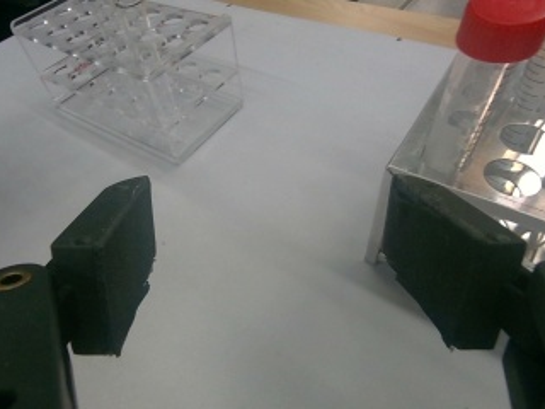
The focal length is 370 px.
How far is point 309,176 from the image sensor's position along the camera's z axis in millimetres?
249

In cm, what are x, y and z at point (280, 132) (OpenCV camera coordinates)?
(0.5, -5.4, 27.9)

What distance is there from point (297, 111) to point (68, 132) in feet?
0.618

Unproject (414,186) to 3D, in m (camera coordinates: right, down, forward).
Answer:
(0.035, -0.004, 0.093)

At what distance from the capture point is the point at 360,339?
0.180 metres

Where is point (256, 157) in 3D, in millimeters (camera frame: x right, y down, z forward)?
(-12, -33, 263)

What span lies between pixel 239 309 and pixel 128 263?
121 millimetres

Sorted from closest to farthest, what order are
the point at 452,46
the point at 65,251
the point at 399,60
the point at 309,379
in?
the point at 65,251 < the point at 309,379 < the point at 399,60 < the point at 452,46

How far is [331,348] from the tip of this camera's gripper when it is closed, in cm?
9.4

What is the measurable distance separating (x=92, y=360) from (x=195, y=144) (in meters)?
0.154

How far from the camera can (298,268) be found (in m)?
0.206

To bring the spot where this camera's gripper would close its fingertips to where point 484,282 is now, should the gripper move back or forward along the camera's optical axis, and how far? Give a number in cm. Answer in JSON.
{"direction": "back", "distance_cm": 3.9}

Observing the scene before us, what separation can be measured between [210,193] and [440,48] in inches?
9.67

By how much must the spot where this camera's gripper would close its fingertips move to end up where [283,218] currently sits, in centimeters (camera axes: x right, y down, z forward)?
(0.7, 0.2, 11.5)

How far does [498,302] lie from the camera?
7.5cm

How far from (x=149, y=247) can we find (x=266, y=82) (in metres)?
0.257

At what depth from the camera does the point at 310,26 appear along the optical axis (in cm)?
37.8

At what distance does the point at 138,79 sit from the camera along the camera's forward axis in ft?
0.708

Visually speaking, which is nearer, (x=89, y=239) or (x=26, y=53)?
(x=89, y=239)

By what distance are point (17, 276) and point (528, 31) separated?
0.424 feet

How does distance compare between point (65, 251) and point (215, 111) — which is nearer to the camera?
point (65, 251)

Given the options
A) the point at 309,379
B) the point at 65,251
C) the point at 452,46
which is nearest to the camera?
the point at 65,251

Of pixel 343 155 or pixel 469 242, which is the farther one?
pixel 343 155

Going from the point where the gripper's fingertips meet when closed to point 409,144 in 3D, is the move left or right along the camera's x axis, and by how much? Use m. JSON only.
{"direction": "right", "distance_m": 0.056}

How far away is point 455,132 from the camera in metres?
0.130

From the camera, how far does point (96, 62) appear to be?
0.760ft

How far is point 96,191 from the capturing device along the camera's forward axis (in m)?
0.250
